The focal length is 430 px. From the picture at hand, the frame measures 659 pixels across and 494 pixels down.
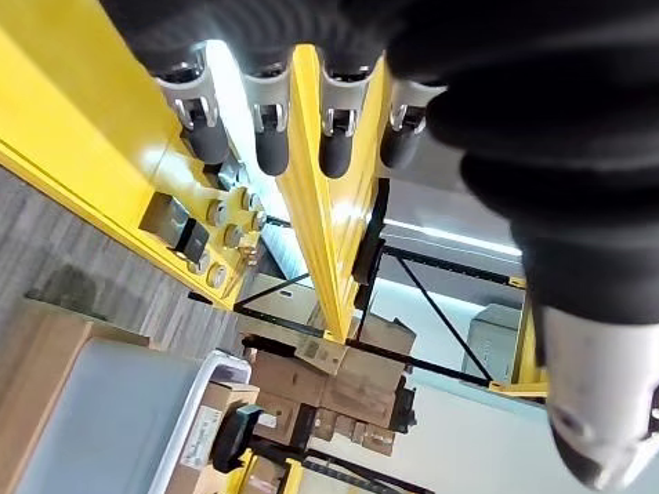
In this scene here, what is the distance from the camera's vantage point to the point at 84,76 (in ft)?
2.388

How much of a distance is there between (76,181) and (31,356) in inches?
17.10

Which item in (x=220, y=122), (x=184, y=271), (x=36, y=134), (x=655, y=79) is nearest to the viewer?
(x=655, y=79)

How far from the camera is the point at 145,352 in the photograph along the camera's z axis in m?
0.919

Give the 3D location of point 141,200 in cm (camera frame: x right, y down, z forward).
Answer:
(-43.3, -10.5, 97.4)

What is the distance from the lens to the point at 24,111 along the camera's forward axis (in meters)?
0.637

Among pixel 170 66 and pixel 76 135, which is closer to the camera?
pixel 170 66

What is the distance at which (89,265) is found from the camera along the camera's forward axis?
3.785 ft

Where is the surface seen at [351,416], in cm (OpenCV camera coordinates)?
(12.9, 101.6, 255.1)

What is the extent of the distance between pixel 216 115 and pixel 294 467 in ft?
8.854

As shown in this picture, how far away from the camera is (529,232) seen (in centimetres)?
7.4

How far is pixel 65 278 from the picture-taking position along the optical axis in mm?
1081

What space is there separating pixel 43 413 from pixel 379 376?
169.0 cm

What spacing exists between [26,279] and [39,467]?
0.412 metres

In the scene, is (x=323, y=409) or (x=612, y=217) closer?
(x=612, y=217)

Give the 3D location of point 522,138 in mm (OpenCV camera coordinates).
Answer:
(27, -15, 63)

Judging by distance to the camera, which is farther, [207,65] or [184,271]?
[184,271]

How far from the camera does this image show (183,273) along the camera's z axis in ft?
4.121

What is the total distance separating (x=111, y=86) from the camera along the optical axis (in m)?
0.795

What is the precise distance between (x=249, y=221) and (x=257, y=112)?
59.06 inches

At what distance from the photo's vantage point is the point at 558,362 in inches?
3.31

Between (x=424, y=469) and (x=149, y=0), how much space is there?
327.2cm

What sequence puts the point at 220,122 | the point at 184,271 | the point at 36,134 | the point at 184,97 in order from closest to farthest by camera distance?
1. the point at 184,97
2. the point at 220,122
3. the point at 36,134
4. the point at 184,271
